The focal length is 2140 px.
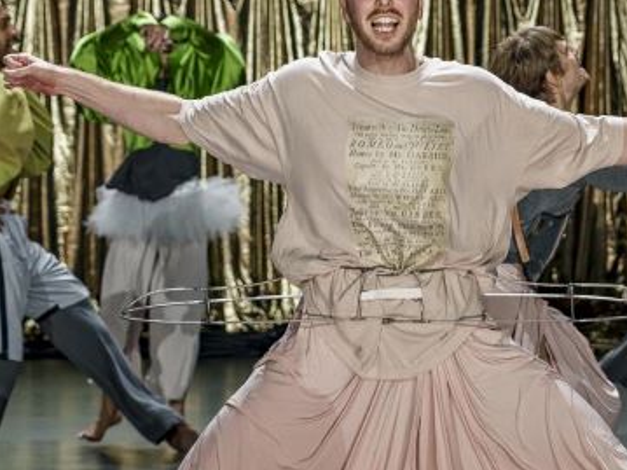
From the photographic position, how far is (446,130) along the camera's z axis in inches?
135

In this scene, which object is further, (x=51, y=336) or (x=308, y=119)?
(x=51, y=336)

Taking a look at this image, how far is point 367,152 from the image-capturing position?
3420 millimetres

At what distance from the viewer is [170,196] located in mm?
7508

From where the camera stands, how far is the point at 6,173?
5.69 m

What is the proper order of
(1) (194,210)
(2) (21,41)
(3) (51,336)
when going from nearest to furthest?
(3) (51,336)
(1) (194,210)
(2) (21,41)

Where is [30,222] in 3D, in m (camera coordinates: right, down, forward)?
(-1.49, -0.07, 11.21)

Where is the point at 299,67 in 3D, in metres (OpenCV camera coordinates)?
(-0.02, -0.27, 3.51)

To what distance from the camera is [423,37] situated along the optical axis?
11335 mm

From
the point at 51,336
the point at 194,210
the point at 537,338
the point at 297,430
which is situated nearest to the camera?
the point at 297,430

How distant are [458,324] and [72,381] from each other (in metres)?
6.70

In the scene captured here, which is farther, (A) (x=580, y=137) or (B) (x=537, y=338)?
(B) (x=537, y=338)

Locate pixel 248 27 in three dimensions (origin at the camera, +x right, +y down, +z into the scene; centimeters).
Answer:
(-34, -109, 1126)

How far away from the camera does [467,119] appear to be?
346 cm

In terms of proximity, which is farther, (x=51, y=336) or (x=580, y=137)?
(x=51, y=336)

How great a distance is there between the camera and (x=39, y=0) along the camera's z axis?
11.2 metres

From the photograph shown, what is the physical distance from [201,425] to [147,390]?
61.9 inches

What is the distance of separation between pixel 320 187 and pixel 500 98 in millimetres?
323

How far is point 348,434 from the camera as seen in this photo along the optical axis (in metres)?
3.41

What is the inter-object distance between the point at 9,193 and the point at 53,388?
385 cm

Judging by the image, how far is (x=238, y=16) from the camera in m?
11.3

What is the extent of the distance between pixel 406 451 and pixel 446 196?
412 millimetres

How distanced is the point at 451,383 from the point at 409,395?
0.23 feet
